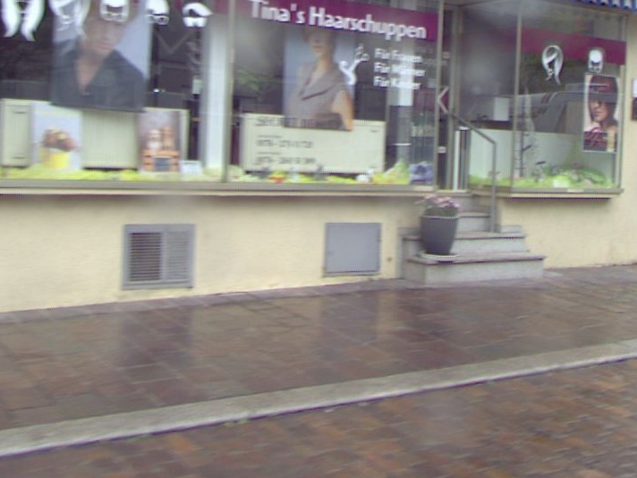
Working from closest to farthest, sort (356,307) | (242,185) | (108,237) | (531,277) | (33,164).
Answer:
1. (33,164)
2. (108,237)
3. (242,185)
4. (356,307)
5. (531,277)

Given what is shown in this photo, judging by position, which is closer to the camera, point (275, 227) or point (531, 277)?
point (275, 227)

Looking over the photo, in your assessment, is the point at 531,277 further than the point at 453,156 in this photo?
No

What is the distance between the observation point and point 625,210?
36.3 ft

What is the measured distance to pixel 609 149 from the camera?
10685 mm

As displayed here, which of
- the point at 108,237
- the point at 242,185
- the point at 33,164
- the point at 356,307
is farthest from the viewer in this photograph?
the point at 356,307

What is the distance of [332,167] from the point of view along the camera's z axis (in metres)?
8.49

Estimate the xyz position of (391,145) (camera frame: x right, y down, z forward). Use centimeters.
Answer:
(73, -92, 900)

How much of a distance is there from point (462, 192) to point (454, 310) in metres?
1.29

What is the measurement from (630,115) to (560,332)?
2.68m

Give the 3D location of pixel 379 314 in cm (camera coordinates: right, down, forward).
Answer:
(60, 71, 896)

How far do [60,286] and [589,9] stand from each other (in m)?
7.25

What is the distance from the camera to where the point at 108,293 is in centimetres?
732

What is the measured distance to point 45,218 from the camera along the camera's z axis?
274 inches

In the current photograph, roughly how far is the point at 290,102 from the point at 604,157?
451 cm

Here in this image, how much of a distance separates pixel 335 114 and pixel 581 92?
3.35 m

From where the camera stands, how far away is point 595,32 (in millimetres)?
10231

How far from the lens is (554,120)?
486 inches

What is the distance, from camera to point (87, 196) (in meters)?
7.15

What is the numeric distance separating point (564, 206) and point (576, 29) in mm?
1968

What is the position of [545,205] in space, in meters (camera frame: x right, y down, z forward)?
(2.59, -0.39, 10.25)

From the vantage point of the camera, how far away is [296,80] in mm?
8226
